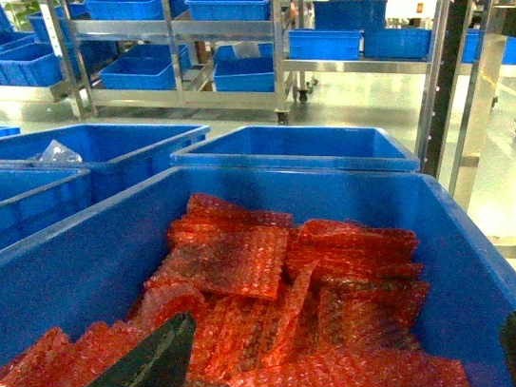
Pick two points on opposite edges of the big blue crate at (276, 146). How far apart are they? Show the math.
Actual size: about 35.0 cm
Edge pixels: (192, 145), (408, 150)
Size in pixels = sqrt((408 - 192)^2 + (150 - 145)^2) = 216 px
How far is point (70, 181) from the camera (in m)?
0.467
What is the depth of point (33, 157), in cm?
74.9
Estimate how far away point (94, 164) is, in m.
0.526
